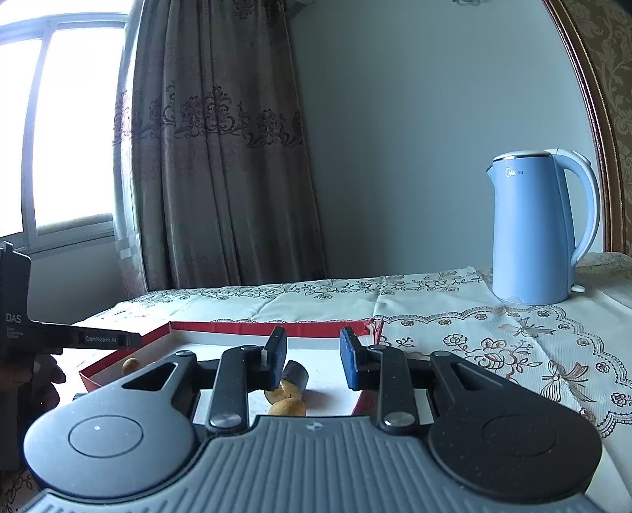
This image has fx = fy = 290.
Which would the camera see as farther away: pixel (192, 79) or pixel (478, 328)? Pixel (192, 79)
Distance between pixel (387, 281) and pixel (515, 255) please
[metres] Around 0.279m
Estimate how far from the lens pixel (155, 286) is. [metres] Around 0.860m
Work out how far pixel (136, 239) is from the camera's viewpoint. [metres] Around 0.825m
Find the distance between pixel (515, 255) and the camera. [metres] Around 0.370m
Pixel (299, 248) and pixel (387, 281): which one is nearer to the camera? Pixel (387, 281)
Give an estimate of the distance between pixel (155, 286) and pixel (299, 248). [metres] Around 0.704m
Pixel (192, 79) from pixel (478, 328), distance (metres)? Around 1.185m
